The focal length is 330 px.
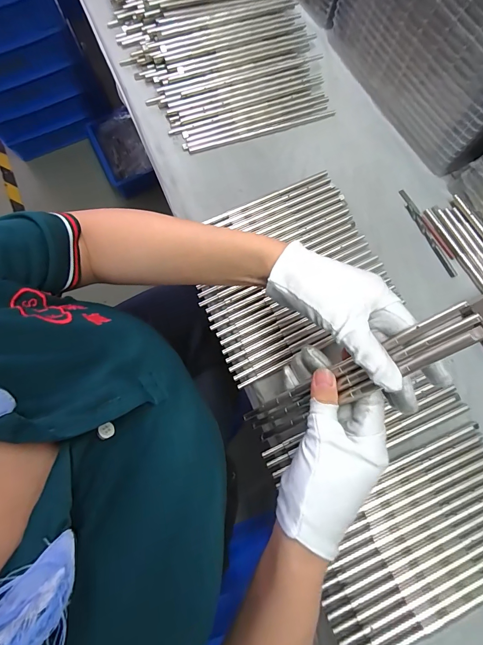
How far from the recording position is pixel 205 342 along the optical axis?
0.446 m

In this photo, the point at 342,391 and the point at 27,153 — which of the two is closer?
the point at 342,391

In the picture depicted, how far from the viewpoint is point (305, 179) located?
40.5cm

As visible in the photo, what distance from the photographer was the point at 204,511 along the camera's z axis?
0.840ft

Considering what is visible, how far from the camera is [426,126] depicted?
0.385m

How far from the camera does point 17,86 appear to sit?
92.7cm

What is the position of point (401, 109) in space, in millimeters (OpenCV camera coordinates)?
(221, -296, 404)

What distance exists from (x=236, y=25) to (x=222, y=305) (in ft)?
1.334

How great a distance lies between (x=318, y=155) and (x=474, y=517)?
0.430 metres

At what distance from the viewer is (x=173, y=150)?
1.360 ft

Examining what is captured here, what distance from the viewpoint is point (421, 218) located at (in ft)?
1.309

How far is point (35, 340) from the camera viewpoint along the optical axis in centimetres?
21.5

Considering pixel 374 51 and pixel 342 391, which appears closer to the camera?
pixel 342 391

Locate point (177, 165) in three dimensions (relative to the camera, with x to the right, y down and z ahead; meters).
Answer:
(-0.087, -0.216, 0.410)

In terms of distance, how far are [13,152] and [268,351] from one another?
4.459 ft

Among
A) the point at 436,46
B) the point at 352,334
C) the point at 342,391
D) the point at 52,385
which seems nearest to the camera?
the point at 52,385

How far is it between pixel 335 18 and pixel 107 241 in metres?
0.473

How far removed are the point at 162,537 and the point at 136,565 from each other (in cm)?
2.1

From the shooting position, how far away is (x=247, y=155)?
1.359ft

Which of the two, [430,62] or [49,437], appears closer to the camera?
[49,437]

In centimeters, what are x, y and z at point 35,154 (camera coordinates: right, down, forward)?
(-79.7, -66.0, 116.9)

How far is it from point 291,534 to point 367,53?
552 mm

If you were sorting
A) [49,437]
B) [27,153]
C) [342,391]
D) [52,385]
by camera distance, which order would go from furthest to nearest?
[27,153] → [342,391] → [52,385] → [49,437]
